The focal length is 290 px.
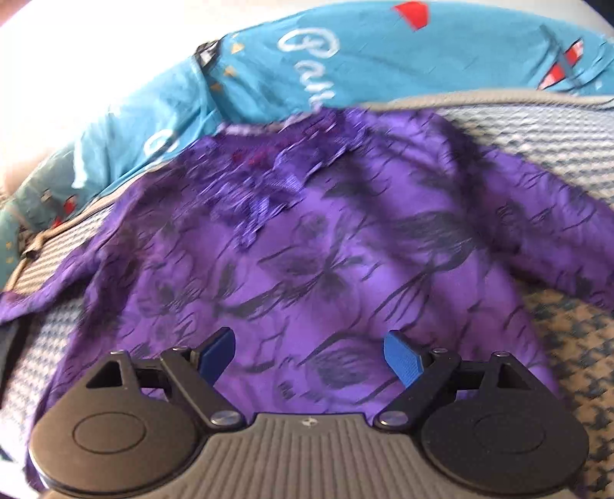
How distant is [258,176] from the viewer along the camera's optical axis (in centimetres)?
30.3

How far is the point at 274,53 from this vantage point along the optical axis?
0.34 meters

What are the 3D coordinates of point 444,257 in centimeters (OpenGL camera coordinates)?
(8.4, 0.5, -16.2)

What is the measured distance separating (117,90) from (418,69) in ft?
1.90

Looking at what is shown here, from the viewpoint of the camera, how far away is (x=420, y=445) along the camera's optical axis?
0.155 feet

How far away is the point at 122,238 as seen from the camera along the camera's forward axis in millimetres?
289

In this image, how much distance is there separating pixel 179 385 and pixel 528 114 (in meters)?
0.48

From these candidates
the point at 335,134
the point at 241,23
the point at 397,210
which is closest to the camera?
the point at 397,210

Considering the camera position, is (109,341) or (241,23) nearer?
(109,341)

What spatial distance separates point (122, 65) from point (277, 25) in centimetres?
33.5

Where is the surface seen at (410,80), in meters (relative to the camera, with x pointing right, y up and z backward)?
(0.152, 0.276, -0.340)

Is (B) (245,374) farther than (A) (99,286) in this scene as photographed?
No

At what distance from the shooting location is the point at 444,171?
218 mm

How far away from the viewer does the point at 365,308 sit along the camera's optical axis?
0.554 ft

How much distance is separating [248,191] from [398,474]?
0.29 metres

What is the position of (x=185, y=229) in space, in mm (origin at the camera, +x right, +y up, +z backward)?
(-130, 38, -281)

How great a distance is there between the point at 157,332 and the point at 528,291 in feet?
0.98

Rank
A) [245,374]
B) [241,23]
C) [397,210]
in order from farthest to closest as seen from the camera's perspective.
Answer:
[241,23]
[397,210]
[245,374]

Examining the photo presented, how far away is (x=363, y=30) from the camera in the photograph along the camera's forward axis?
1.002 ft

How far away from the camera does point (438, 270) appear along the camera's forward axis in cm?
16.0

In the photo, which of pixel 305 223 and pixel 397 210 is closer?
pixel 397 210

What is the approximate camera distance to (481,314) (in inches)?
5.35

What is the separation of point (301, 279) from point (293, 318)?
0.102ft
